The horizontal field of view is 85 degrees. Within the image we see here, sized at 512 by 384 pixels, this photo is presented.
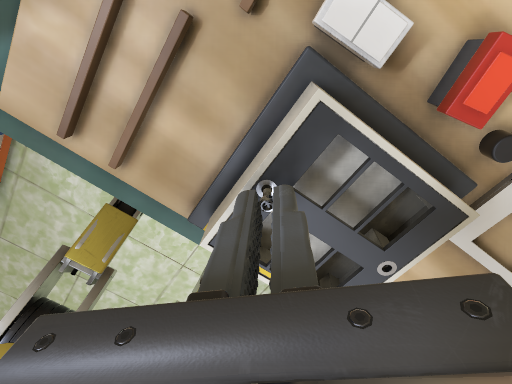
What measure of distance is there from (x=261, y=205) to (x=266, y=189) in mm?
16

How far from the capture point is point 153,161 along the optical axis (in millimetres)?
216

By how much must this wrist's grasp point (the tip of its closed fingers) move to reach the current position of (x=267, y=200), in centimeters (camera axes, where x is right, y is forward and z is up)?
(0.0, -0.6, 0.2)

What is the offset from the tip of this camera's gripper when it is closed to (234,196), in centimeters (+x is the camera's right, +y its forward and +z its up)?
(-2.0, 2.1, 0.3)

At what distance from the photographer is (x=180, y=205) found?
0.233 meters

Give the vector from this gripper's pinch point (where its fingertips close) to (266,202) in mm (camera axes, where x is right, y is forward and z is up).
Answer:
(-1, -2, 1)

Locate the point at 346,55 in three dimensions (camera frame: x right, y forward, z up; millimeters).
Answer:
(56, 174, 85)

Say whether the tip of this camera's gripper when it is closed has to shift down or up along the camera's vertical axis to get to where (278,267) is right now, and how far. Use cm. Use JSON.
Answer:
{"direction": "down", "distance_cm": 1.8}

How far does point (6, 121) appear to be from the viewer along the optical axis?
0.222 m

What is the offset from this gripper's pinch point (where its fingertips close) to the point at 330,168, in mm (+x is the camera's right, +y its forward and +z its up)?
(44, 37, 22)

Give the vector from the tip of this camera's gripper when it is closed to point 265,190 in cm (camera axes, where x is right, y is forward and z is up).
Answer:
(-0.1, 0.8, 0.7)

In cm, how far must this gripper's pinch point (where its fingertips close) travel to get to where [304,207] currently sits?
2.8

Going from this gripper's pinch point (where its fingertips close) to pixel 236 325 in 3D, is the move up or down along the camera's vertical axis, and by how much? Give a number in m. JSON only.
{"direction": "down", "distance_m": 0.022}

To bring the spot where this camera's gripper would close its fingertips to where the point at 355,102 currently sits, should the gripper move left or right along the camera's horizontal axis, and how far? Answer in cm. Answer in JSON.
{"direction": "right", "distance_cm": 5.5}

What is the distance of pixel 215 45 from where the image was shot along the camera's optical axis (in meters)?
0.177

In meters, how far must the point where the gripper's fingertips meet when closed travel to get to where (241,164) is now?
0.052

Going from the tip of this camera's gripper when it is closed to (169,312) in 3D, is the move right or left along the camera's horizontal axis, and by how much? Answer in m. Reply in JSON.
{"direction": "left", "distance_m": 0.027}

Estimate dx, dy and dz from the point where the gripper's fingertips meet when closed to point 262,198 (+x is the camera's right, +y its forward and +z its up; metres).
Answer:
(-0.003, -0.004, 0.003)
